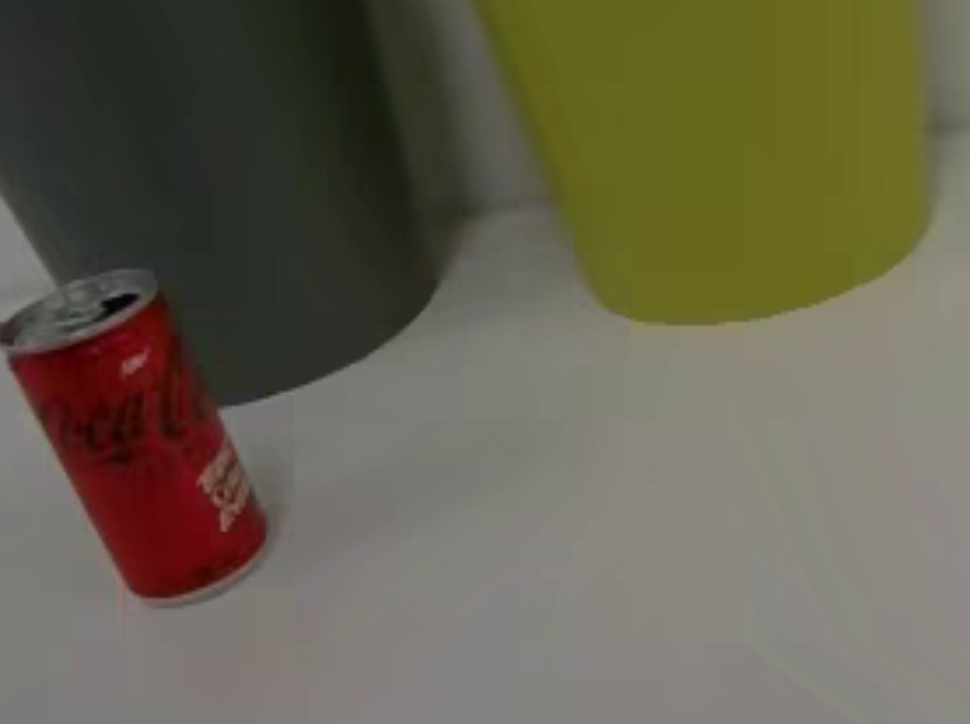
(1) need width of the small red can
Solution: About 50 millimeters across.
(2) Give me the longest visible dimension of the small red can.
Solution: Estimated 111 millimeters.
(3) How far back from the lens is the gray bin?
Solution: Depth: 521 millimeters.
